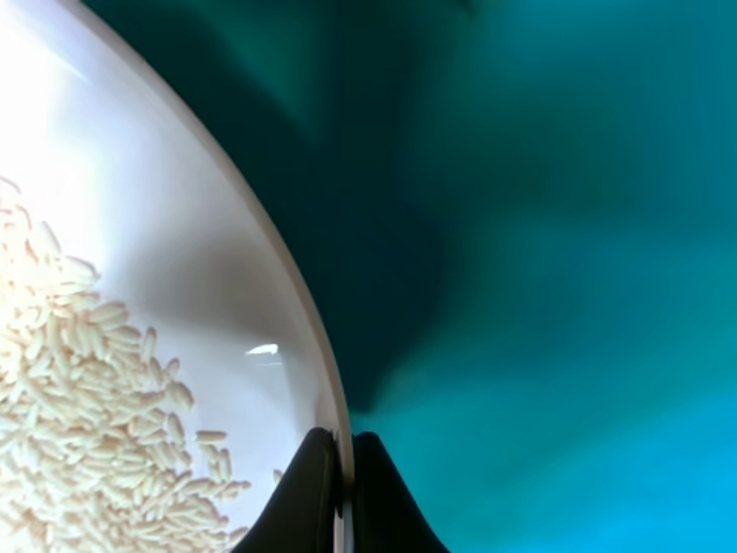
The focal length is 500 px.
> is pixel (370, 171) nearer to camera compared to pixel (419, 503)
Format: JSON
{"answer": true}
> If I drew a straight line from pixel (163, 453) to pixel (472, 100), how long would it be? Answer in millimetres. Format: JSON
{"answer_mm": 93}
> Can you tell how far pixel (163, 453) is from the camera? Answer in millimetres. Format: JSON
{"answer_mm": 104}
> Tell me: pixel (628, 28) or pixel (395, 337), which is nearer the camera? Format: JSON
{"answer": "pixel (628, 28)"}
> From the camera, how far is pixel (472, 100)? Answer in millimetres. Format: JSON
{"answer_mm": 82}
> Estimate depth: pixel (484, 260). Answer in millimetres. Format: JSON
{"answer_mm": 94}
